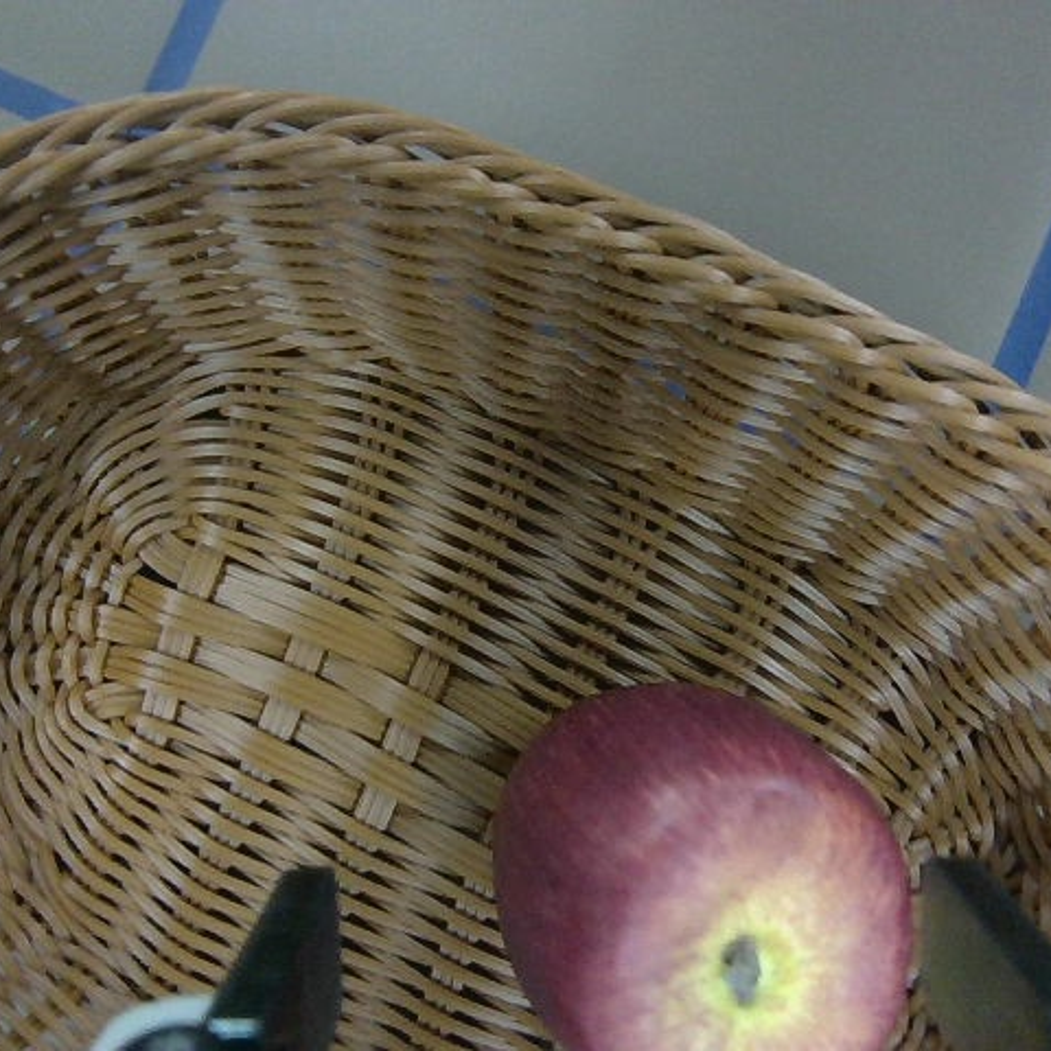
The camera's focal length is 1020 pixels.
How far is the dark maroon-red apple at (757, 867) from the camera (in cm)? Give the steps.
True size ≈ 7.9 cm
Opposite edges: (495, 867), (905, 867)
Apparent size = 905 − 495 = 410 px
Depth = focal length × true size ÷ apparent size = 1020 × 7.9 ÷ 410 = 19.7 cm
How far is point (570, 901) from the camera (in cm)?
18.7
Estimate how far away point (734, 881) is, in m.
0.18
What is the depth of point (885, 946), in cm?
18.9
